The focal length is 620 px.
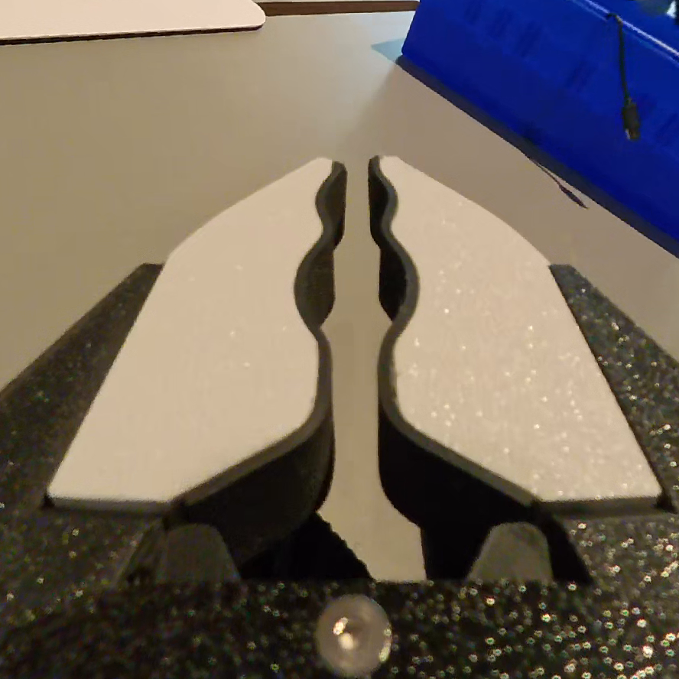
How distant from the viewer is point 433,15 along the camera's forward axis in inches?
16.84

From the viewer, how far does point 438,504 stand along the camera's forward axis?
0.248 ft

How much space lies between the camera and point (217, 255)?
98 millimetres

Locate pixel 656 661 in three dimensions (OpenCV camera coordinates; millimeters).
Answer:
(25, 24, 54)

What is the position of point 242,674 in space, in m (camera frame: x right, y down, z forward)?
(-0.007, 0.025, 0.054)

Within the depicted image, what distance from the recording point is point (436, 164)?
36.4 centimetres

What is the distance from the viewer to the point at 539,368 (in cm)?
8.1

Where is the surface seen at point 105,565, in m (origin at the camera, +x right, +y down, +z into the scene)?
(-0.022, 0.020, 0.065)

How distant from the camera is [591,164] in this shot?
1.408 feet

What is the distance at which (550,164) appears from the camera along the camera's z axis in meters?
0.432

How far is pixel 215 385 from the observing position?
79mm

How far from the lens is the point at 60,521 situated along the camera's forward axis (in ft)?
0.222
